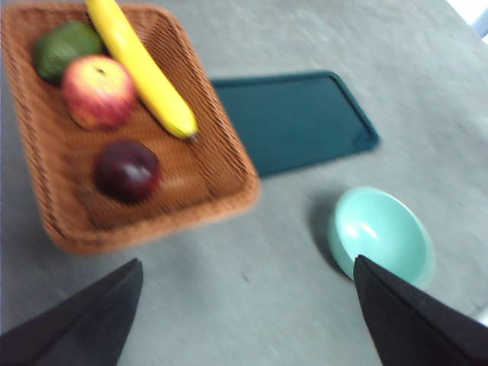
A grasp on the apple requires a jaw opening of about 6.7 cm.
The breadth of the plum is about 5.7 cm.
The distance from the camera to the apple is 33.2 cm.
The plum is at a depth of 31.4 cm.
